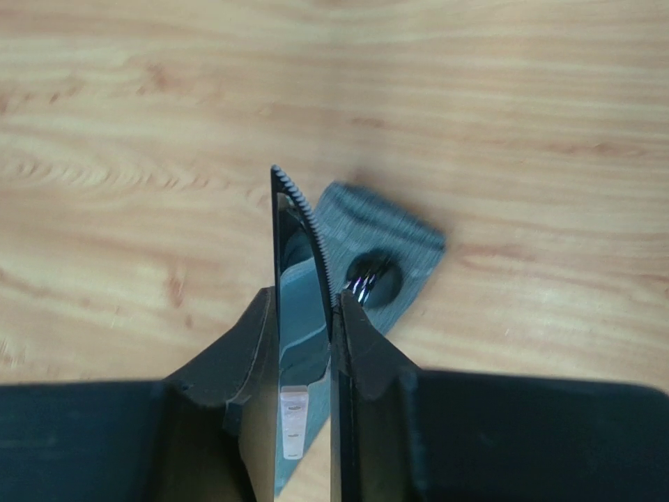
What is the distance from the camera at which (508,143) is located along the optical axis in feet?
1.016

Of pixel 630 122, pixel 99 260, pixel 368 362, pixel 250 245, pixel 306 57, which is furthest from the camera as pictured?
pixel 99 260

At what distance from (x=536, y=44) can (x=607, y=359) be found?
21.4cm

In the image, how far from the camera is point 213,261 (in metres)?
0.375

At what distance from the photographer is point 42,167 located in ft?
1.333

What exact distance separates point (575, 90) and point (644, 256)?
0.115 metres

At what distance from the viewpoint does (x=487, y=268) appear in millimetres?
324

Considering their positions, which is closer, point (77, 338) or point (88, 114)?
point (88, 114)

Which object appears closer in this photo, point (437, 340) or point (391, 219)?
point (391, 219)

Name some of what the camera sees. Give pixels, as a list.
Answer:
- knife [297,261]

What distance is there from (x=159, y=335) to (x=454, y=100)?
12.33 inches

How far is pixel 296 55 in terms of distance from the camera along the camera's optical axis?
0.336 metres

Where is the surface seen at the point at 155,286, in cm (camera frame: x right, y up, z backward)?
(-16.1, -3.2, -39.3)

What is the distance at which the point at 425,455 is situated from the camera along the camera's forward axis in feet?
0.106

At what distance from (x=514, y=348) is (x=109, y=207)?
1.164 feet

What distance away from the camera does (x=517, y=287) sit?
32.1cm

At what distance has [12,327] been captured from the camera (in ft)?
1.450

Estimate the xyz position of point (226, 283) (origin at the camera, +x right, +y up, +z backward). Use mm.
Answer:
(-92, -27, -375)
